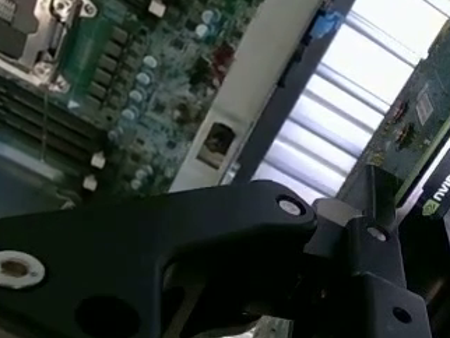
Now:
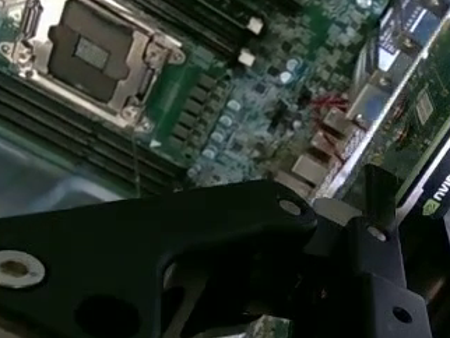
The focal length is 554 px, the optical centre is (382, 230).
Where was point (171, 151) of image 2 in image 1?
[90, 112]
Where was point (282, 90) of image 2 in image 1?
[202, 45]
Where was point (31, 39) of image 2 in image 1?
out of view
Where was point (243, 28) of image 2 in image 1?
out of view
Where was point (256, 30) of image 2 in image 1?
out of view
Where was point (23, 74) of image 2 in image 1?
out of view
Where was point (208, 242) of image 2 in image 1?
on the gripper
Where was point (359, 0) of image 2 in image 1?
out of view
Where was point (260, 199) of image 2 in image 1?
on the gripper
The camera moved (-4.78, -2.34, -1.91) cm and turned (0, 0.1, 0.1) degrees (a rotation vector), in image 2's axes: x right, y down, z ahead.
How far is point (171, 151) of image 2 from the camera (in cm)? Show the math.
In image 1: (90, 112)
Lens distortion: small
With the camera's turn undone = (90, 112) rotated by (0, -0.1, -0.1) degrees = (89, 112)
Disparity in x = 89 - 171 = -82 px
Pixels from centre = 89 - 382 = -293 px
Depth = (focal length × move right - pixels from centre × move ahead) / disparity = (554 × (-4.78) - (-293) × (-1.91)) / (-82) = (-2648.12 - 559.63) / (-82) = -3207.75 / (-82) = 39.1 cm
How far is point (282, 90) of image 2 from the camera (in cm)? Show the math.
In image 1: (202, 45)
Lens distortion: small
With the camera's turn undone = (202, 45) rotated by (0, -0.1, -0.1) degrees = (201, 45)
Disparity in x = 201 - 282 = -81 px
Pixels from centre = 201 - 382 = -181 px
Depth = (focal length × move right - pixels from centre × move ahead) / disparity = (554 × (-4.78) - (-181) × (-1.91)) / (-81) = (-2648.12 - 345.71) / (-81) = -2993.83 / (-81) = 37.0 cm
